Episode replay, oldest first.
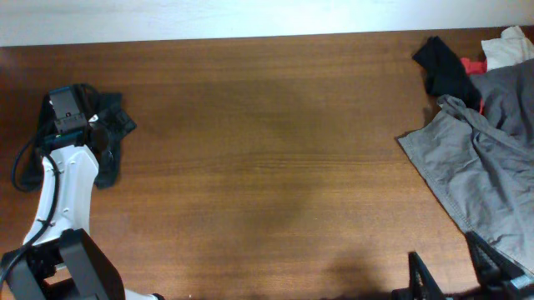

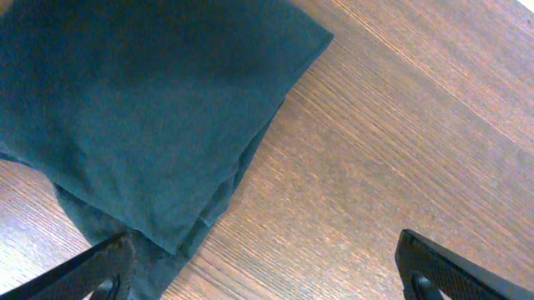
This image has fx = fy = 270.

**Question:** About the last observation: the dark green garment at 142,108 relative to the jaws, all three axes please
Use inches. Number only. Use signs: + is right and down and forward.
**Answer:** -3.9, -0.3, +5.2

